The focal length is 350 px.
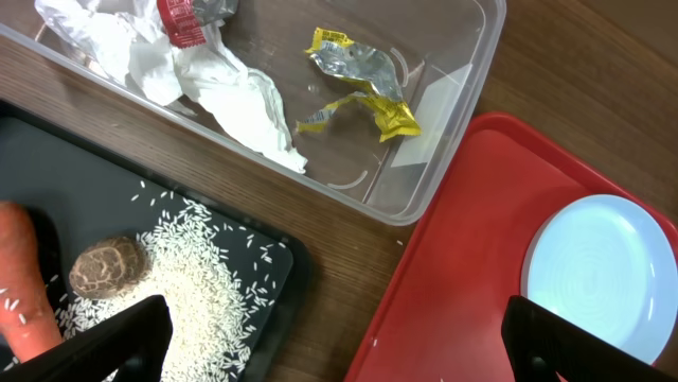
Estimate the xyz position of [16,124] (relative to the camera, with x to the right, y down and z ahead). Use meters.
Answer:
(-0.240, -0.050, 0.253)

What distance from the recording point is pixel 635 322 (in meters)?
0.36

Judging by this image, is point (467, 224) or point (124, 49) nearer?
point (124, 49)

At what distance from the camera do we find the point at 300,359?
29.0 centimetres

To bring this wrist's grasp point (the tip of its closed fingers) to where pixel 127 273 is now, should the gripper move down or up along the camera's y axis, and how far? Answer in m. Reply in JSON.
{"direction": "down", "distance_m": 0.024}

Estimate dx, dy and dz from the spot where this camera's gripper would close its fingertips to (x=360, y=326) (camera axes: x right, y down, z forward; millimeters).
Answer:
(20, 84, 208)

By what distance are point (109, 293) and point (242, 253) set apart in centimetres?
9.5

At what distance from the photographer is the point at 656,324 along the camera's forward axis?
35.7cm

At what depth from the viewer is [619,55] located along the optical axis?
388 mm

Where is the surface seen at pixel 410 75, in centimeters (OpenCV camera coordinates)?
(6.8, -11.1, 32.7)

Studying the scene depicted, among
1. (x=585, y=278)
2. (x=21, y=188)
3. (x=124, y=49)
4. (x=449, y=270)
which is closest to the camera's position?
(x=124, y=49)

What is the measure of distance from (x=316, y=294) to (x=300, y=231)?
0.06 meters

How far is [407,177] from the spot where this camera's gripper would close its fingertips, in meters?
0.17

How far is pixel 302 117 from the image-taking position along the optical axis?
0.30 meters

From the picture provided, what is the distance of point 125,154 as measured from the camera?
0.886ft

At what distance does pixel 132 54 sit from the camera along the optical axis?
209 millimetres

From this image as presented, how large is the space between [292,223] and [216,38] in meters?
0.16

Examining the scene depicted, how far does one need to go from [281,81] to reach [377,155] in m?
0.11

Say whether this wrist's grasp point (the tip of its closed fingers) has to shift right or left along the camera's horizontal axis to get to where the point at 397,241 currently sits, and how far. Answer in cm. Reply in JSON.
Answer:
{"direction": "right", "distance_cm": 5.4}

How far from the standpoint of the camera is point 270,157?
0.27 metres

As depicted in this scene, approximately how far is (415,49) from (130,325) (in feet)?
1.05

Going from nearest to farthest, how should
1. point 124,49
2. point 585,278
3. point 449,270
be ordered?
point 124,49, point 449,270, point 585,278

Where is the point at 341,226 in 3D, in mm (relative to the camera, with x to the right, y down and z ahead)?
(2, 30, 305)

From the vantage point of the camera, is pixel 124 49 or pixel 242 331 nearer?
pixel 124 49

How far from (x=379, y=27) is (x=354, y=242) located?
0.656 ft

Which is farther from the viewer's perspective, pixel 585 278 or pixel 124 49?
pixel 585 278

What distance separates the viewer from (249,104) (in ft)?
0.86
